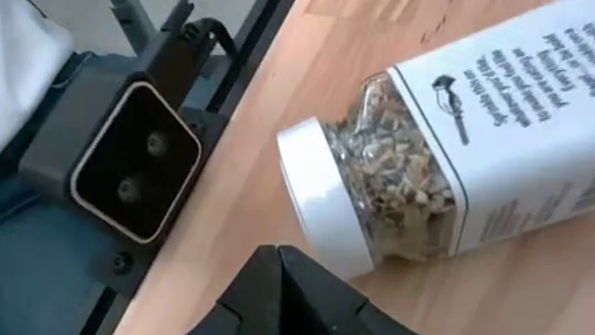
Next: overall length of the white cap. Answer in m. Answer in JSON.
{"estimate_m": 0.042}
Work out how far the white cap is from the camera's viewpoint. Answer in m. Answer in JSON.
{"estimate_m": 0.109}
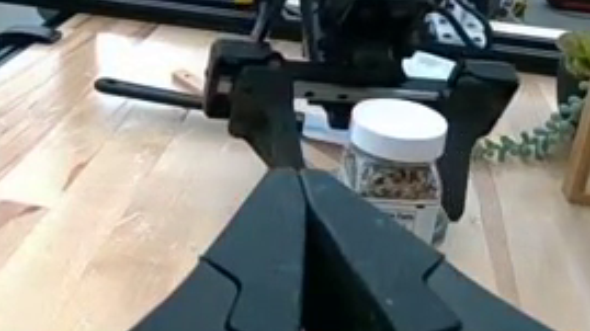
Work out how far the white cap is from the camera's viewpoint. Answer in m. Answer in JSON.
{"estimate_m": 0.327}
